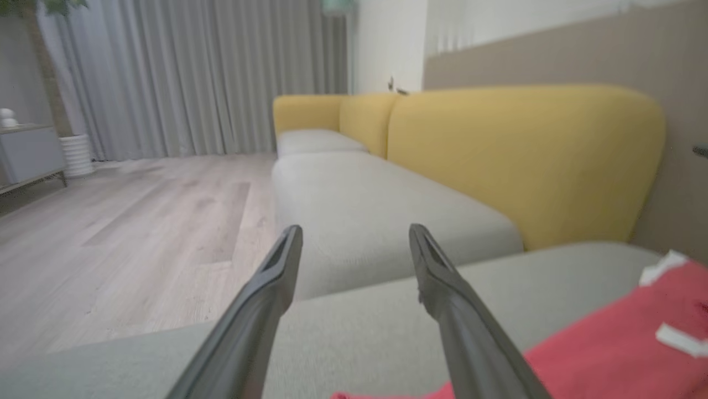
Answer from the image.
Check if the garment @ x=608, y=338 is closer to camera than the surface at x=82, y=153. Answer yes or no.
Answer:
yes
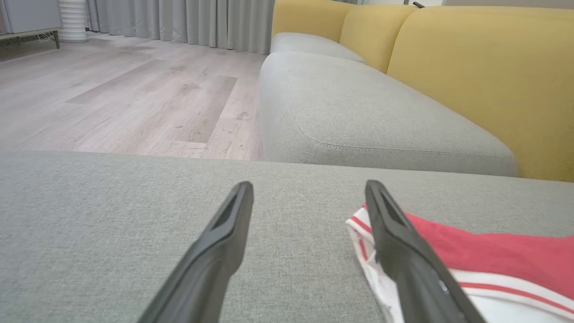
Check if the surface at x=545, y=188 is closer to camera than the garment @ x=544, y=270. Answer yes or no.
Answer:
no
